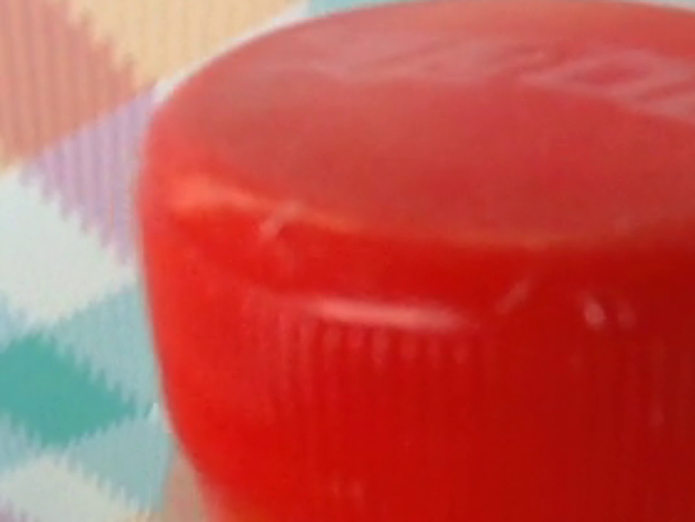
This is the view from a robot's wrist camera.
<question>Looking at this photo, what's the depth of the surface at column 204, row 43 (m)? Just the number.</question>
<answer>0.436</answer>
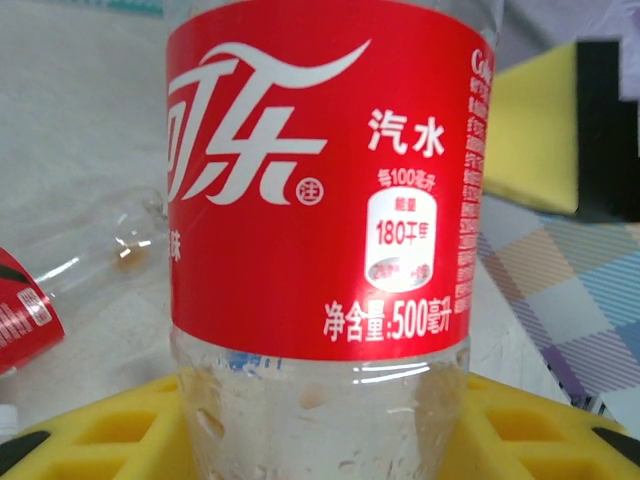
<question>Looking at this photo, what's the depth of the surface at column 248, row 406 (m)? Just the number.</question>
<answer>0.053</answer>
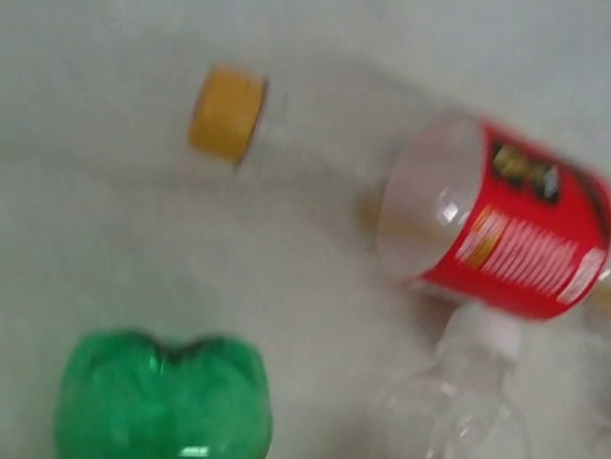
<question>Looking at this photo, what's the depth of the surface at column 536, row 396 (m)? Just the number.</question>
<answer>0.266</answer>
